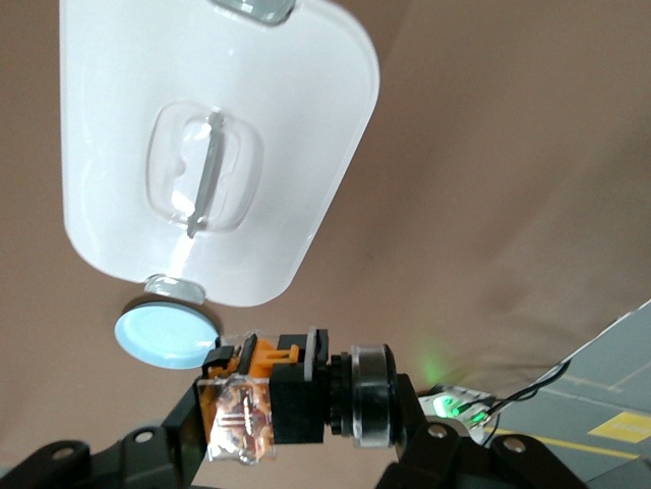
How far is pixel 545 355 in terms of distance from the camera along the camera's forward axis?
2.654ft

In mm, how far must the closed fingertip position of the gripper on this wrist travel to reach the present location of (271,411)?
36

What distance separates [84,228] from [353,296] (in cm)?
42.3

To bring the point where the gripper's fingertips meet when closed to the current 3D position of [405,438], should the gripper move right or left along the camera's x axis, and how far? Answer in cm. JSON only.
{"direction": "right", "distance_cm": 3.4}

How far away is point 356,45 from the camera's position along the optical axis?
288mm

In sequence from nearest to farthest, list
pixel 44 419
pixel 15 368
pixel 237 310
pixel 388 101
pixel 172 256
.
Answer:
pixel 172 256 → pixel 388 101 → pixel 237 310 → pixel 15 368 → pixel 44 419

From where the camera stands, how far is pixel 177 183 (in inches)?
14.15

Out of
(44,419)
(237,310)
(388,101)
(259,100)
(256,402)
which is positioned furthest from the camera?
(44,419)

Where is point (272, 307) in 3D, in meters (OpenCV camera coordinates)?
(-0.098, 0.108, 0.695)

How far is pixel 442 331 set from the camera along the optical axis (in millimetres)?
750

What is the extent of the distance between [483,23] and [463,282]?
0.395 m

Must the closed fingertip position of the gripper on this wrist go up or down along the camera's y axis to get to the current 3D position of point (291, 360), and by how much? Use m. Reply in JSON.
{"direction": "up", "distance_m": 0.020}

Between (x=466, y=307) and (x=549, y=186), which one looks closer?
(x=549, y=186)

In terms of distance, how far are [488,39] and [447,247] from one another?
29.5 centimetres

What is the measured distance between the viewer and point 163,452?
0.339ft

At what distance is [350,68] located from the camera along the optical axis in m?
0.298

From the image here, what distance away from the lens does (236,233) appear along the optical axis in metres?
0.395

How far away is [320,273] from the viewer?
0.646 meters

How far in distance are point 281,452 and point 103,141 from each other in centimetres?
98.0

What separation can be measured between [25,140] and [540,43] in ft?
2.048

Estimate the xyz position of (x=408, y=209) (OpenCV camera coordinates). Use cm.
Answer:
(11.7, -5.3, 57.0)

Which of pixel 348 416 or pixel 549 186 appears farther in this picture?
pixel 549 186

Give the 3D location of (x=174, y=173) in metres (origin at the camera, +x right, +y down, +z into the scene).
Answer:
(-0.138, -0.065, 0.353)

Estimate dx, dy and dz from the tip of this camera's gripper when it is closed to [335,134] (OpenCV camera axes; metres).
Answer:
(0.017, -0.154, 0.169)

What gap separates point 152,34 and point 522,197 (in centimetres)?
50.2

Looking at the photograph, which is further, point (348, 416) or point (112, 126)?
point (112, 126)

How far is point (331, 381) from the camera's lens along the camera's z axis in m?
0.135
